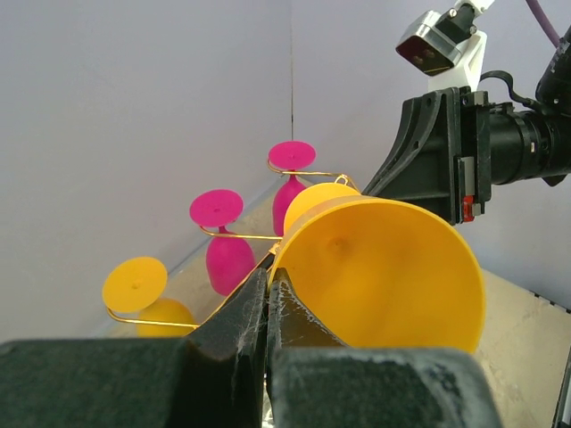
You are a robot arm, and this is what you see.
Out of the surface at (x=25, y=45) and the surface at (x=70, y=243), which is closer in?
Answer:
The surface at (x=25, y=45)
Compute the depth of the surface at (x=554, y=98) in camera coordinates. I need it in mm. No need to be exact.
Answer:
250 mm
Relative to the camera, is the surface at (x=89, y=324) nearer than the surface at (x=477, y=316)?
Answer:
No
